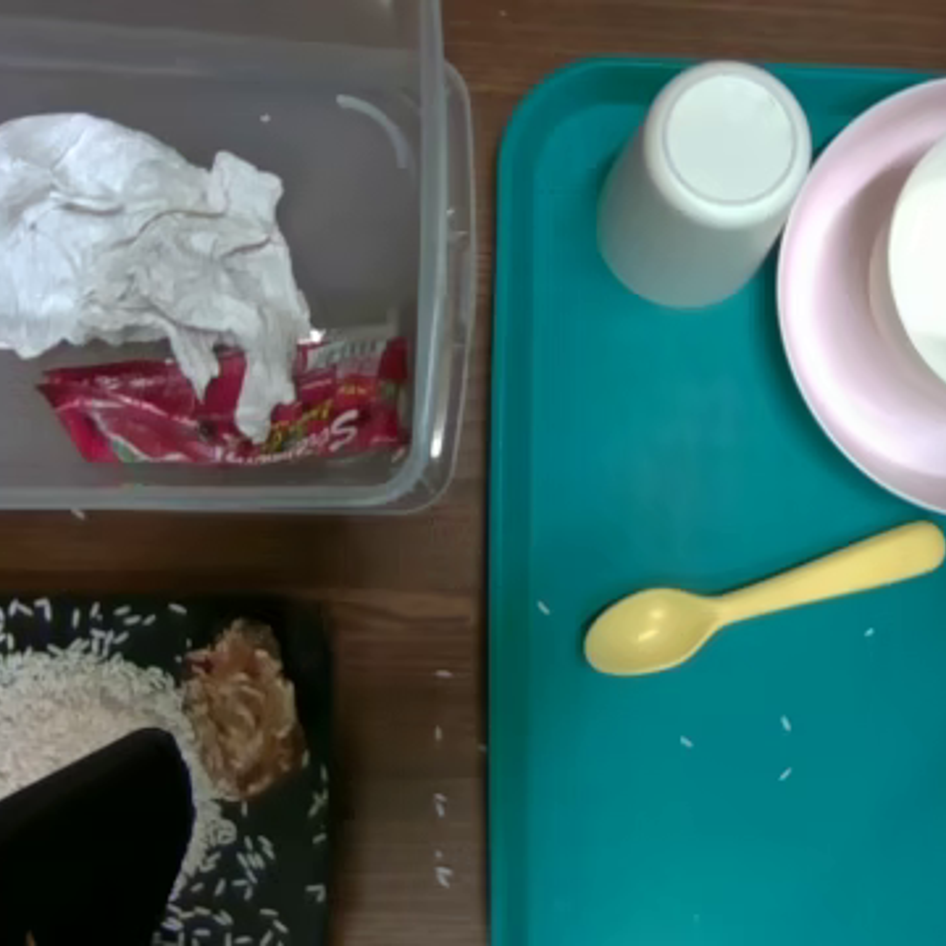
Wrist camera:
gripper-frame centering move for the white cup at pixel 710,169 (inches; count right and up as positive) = [1.4, 1.6]
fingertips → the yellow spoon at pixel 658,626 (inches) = 10.1
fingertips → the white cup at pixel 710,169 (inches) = 9.1
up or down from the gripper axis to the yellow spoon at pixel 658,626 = down
